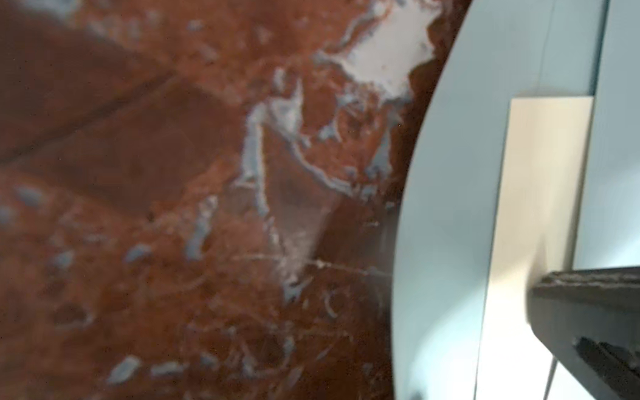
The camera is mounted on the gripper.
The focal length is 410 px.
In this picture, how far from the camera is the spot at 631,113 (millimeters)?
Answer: 98 mm
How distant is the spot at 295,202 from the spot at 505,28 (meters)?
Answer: 0.05 m
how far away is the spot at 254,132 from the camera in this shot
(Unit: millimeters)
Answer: 69 mm
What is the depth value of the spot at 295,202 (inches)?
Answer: 3 in
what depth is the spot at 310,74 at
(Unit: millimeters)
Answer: 69 mm
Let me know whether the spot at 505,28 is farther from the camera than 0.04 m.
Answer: Yes
